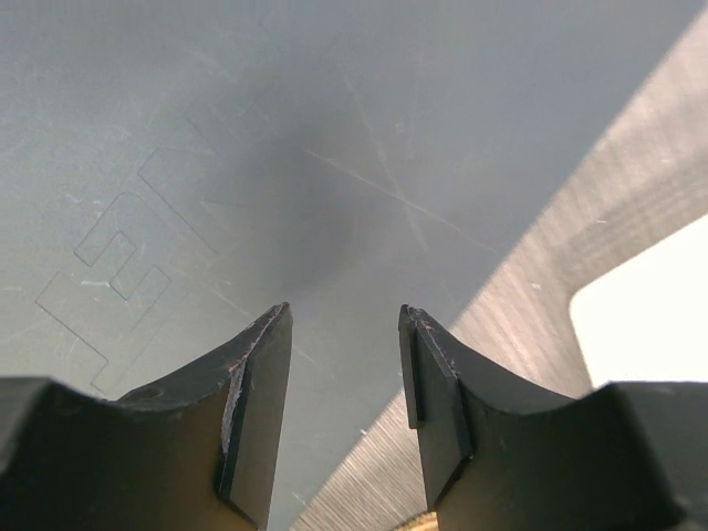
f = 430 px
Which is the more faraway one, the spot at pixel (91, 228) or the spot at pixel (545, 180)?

the spot at pixel (545, 180)

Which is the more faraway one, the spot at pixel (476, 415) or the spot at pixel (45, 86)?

the spot at pixel (45, 86)

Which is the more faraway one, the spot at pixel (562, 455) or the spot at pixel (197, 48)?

the spot at pixel (197, 48)

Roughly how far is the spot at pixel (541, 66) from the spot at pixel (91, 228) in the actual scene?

roughly 225 millimeters

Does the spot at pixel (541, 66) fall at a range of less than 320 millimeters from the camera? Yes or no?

yes

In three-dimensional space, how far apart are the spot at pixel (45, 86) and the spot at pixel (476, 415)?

roughly 195 millimeters

